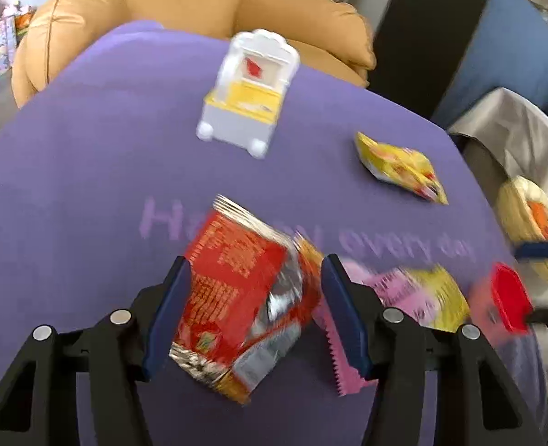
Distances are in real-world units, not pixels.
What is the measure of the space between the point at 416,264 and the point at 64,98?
326 millimetres

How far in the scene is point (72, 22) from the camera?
0.237 metres

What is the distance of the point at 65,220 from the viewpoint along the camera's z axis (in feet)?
0.415

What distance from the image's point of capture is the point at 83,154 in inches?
6.12

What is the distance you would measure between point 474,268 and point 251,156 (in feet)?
0.758

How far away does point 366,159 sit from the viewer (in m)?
0.232

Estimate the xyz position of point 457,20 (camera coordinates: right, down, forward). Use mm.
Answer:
(461, -465, 433)

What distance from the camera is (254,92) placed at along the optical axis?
213 millimetres

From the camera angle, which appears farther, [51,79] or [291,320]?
[51,79]

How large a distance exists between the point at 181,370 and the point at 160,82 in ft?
0.819

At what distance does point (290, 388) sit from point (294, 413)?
1.3cm

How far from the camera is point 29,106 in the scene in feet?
0.518

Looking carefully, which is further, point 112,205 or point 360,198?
point 360,198

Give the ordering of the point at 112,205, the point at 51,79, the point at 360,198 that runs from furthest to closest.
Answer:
1. the point at 51,79
2. the point at 360,198
3. the point at 112,205

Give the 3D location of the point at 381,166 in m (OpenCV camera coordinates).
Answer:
(0.091, -0.046, 0.222)

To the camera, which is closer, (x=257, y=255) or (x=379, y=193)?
(x=257, y=255)

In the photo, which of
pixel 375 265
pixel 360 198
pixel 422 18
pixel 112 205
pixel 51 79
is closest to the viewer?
pixel 112 205

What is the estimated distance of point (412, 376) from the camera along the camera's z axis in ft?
0.180

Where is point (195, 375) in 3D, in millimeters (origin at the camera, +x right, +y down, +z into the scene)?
(-31, 65, 102)

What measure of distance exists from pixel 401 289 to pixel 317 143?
0.512ft

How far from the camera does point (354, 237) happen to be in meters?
0.189

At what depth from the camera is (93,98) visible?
0.191 meters

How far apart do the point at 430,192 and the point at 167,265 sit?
23.1 cm
